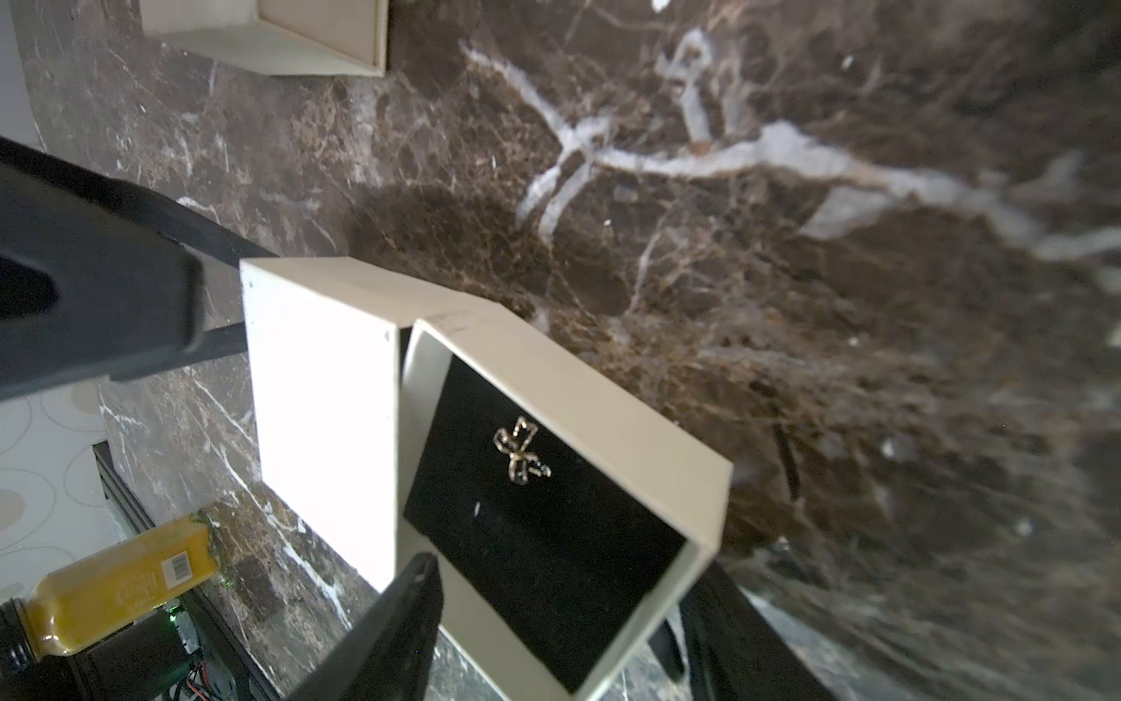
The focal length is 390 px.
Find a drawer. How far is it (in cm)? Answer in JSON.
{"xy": [577, 378], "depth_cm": 10.0}
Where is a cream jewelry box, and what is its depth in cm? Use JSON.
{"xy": [321, 425], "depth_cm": 11.7}
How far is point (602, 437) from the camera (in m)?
0.082
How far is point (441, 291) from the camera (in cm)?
12.6
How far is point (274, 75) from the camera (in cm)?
15.4
